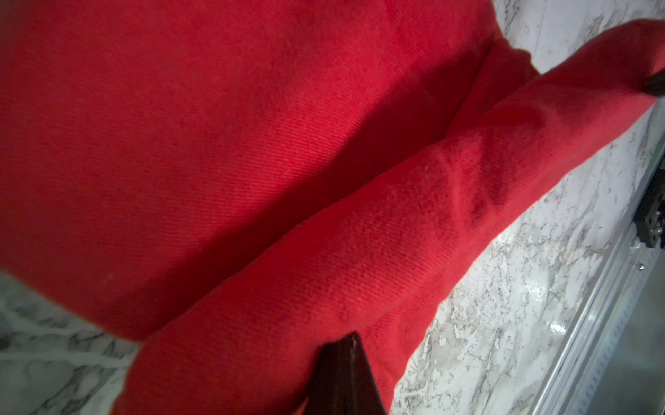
The depth at the spot at pixel (86, 231) is 3.0 inches.
Looking through the camera, the spot at pixel (498, 137) is about 4.0 inches away.
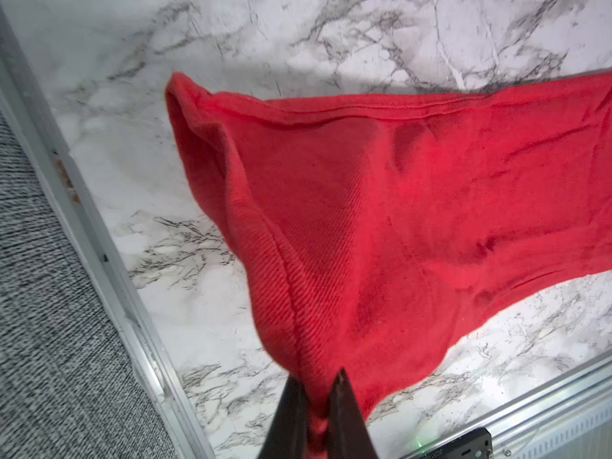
The depth at the spot at pixel (21, 433) is 7.3 inches.
Looking through the camera, the spot at pixel (469, 195) is about 10.9 inches away.
